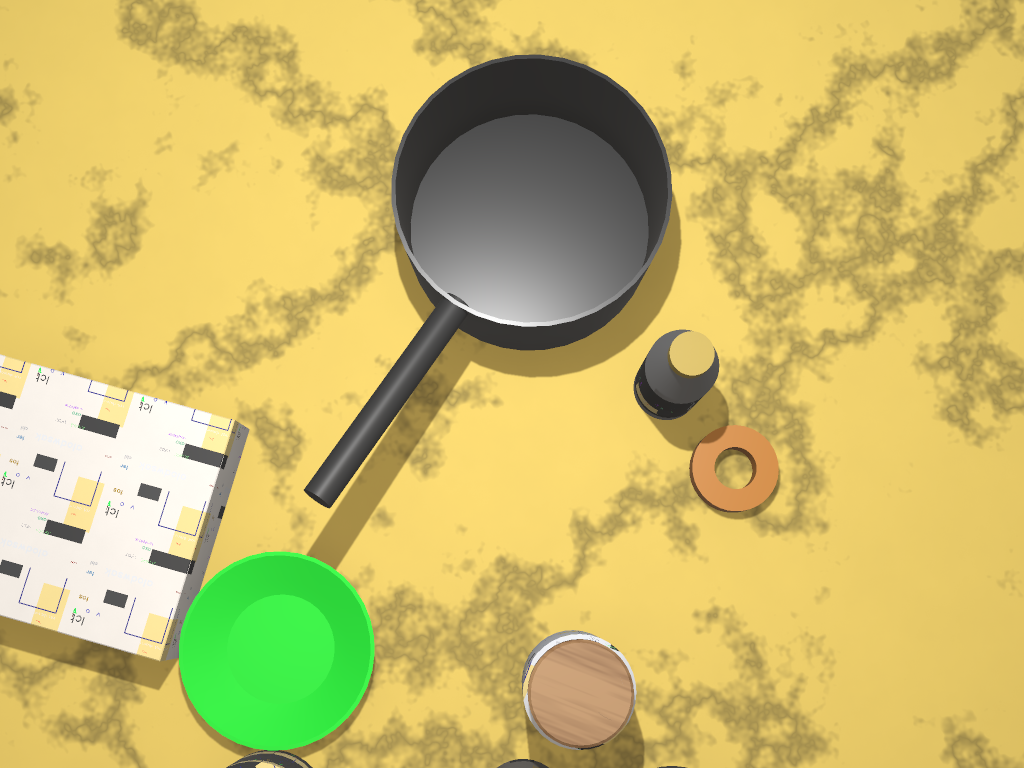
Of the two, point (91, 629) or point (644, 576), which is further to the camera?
point (644, 576)

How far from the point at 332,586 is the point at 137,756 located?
0.634ft

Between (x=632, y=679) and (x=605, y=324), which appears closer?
(x=632, y=679)

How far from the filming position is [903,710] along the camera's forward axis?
105.3cm

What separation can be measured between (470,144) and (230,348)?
0.25 m

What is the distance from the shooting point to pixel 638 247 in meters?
1.10

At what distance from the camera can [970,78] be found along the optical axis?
3.696ft

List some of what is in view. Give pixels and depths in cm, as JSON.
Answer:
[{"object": "jar", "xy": [578, 690], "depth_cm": 92.8}, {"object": "pot", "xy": [516, 220], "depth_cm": 110.5}]

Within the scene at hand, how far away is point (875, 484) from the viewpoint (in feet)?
3.54

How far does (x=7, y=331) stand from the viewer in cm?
109.5

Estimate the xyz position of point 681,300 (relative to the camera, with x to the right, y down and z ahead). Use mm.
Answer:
(133, -66, 1099)

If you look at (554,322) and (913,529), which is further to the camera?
(913,529)

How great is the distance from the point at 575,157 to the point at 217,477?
14.76 inches

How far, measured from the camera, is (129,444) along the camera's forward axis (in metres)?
1.02

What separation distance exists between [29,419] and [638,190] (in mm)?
495

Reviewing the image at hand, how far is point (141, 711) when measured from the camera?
3.452 ft

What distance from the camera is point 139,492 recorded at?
1.02m

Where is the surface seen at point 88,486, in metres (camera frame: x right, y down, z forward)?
(-0.308, 0.075, 1.018)
